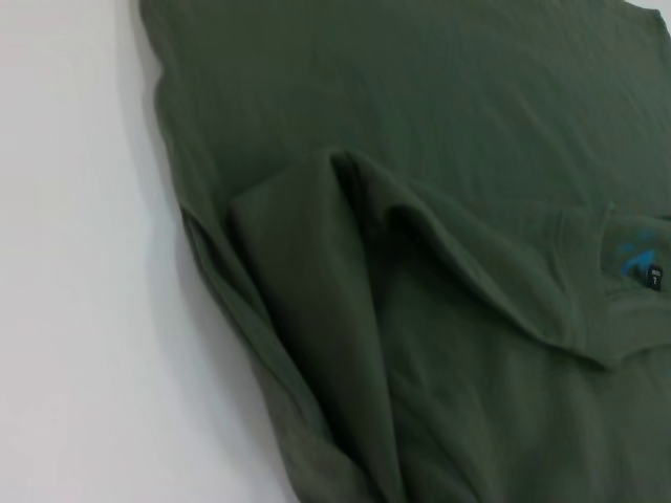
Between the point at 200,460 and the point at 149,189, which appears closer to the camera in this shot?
the point at 200,460

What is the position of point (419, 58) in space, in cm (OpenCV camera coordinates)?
(5.0, -10.9, 35.5)

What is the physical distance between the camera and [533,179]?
0.35 meters

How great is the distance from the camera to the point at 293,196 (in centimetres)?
24.1

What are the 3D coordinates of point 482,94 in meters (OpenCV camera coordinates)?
(0.089, -0.093, 0.370)

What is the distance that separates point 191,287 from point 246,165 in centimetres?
6.2

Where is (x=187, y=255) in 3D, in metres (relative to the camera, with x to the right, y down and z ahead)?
(-0.048, 0.000, 0.216)

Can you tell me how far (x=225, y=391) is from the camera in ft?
0.65

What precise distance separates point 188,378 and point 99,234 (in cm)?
5.4

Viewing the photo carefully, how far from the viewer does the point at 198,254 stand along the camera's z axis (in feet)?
0.71

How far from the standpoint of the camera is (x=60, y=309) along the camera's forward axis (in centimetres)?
18.5

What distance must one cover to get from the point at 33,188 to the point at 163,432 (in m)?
0.09

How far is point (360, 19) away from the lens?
340mm

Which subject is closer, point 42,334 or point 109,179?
point 42,334

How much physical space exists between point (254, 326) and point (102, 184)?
0.226ft

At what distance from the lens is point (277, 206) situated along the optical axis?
0.778ft

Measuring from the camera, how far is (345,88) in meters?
0.31

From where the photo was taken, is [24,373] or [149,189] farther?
[149,189]

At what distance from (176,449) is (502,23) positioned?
35.5 cm

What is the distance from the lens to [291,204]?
9.42 inches

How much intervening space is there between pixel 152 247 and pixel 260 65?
11.2 cm
